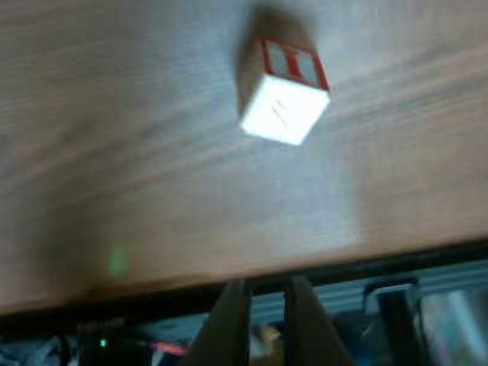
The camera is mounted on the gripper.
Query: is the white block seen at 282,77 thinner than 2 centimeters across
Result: No.
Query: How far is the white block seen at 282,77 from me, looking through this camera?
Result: Roughly 15.5 centimeters.
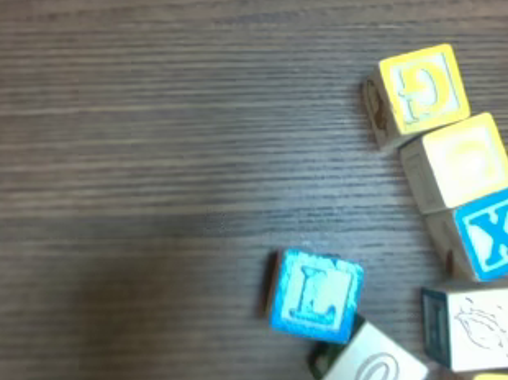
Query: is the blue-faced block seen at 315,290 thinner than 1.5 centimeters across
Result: No.
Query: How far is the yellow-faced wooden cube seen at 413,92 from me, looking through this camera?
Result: Roughly 19.9 centimeters.
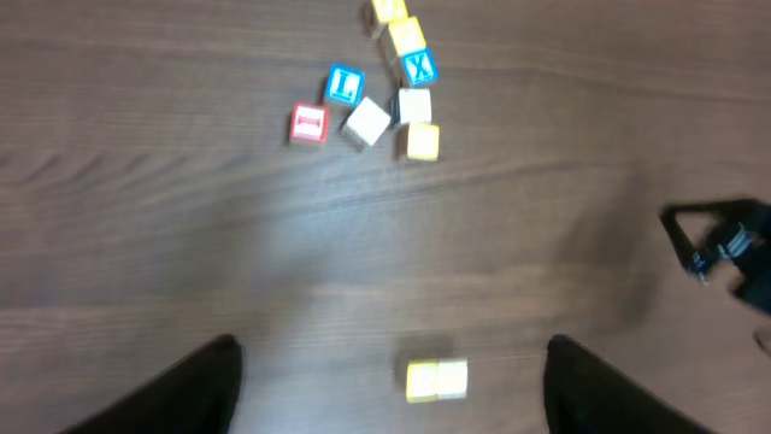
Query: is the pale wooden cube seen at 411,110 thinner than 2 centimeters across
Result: No.
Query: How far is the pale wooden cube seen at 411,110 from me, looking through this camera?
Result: Roughly 35.9 centimeters.
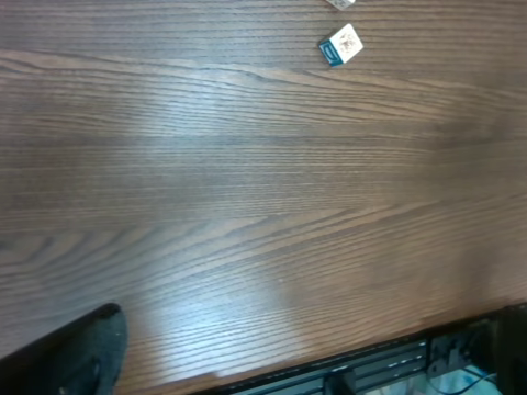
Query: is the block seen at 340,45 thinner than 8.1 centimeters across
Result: Yes.
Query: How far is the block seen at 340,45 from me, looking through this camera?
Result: Roughly 37.5 centimeters.
